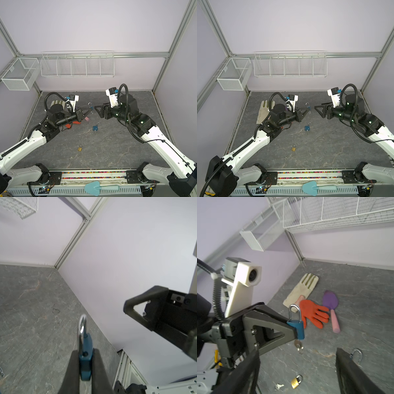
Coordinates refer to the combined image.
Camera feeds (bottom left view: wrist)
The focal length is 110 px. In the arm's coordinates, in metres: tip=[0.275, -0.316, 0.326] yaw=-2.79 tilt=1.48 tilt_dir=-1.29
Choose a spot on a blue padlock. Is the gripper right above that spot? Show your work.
Blue padlock: at (85, 364)
Going straight down, the gripper lands at: (82, 358)
Gap right in the image: about -0.005 m (measured in the arm's xy plane; from this camera angle, the point appears right of the landing spot)
Gap up in the image: about -0.012 m
Image right, in the arm's axes = (cos(yaw), sin(yaw)) = (cos(-2.79), sin(-2.79)) = (-0.939, -0.344)
Image up, in the arm's axes = (-sin(yaw), cos(yaw)) = (0.344, -0.939)
Move = gap right * image right + gap up * image up = -0.005 * (-0.939, -0.344) + (-0.012) * (0.344, -0.939) = (0.001, 0.013) m
Goal = tip + move = (0.275, -0.316) + (0.001, 0.013) = (0.276, -0.303) m
Length of the move = sqrt(0.001^2 + 0.013^2) = 0.013 m
Lined up (within 0.02 m)? 0.013 < 0.02, so yes
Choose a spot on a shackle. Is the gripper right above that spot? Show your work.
Shackle: at (81, 327)
Going straight down, the gripper lands at: (82, 358)
Gap right in the image: about -0.015 m
Gap up in the image: about 0.011 m
Image right, in the arm's axes = (cos(yaw), sin(yaw)) = (cos(-2.79), sin(-2.79)) = (-0.939, -0.344)
Image up, in the arm's axes = (-sin(yaw), cos(yaw)) = (0.344, -0.939)
Move = gap right * image right + gap up * image up = -0.015 * (-0.939, -0.344) + 0.011 * (0.344, -0.939) = (0.018, -0.005) m
Goal = tip + move = (0.275, -0.316) + (0.018, -0.005) = (0.293, -0.321) m
Length of the move = sqrt(0.018^2 + (-0.005)^2) = 0.019 m
Lined up (within 0.02 m)? 0.019 < 0.02, so yes
